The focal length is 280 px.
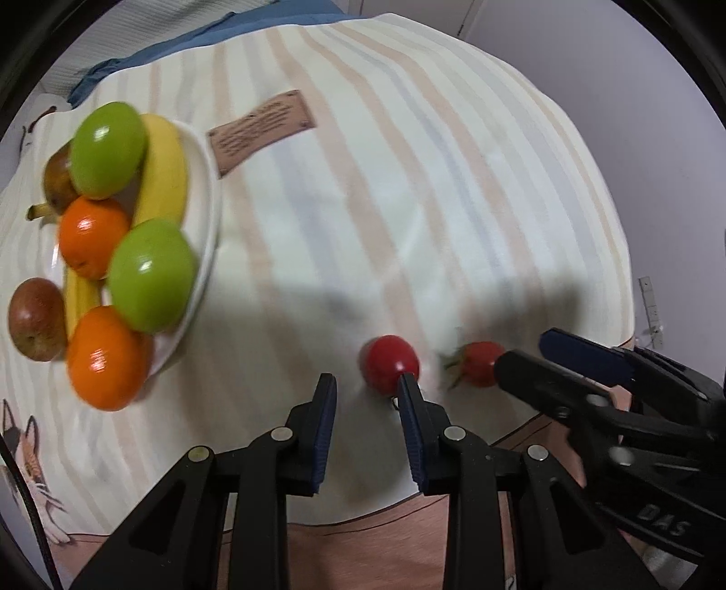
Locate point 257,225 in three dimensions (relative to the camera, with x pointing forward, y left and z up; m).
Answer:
(0.148, 0.062, 0.047)

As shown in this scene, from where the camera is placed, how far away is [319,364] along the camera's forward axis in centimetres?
14.2

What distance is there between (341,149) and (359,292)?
0.088 m

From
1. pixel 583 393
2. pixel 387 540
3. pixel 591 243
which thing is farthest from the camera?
pixel 591 243

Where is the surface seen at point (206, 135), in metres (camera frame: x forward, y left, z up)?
(0.152, 0.116, 0.126)

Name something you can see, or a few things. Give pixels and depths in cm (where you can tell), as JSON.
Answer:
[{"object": "brown leather label", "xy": [262, 130], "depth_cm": 14.9}, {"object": "white plate", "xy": [207, 218], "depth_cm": 13.9}, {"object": "brown-red apple", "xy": [34, 325]}, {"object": "bedspread", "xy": [409, 204], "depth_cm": 15.0}]

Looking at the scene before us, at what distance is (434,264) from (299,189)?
0.287 feet

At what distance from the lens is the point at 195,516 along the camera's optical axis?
4.2 cm

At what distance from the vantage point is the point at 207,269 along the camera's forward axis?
13.8 centimetres

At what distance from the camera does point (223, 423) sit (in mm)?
139

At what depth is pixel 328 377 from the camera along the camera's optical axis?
11.0 cm

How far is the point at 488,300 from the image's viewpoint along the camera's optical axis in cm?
15.0

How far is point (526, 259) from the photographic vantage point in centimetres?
15.1

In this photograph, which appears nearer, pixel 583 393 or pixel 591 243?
pixel 583 393

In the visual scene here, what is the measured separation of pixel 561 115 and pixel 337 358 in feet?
0.892

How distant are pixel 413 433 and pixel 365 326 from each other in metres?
0.069

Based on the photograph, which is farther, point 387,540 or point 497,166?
point 497,166

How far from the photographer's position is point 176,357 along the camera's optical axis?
0.142 metres
